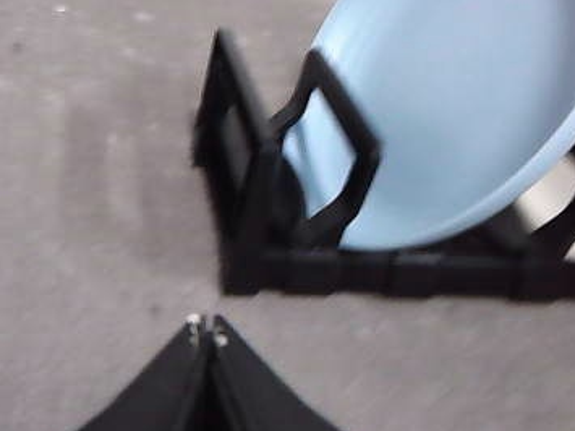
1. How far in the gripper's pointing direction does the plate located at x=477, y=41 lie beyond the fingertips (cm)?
24.3cm
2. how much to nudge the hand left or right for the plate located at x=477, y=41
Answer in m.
0.130m to the right
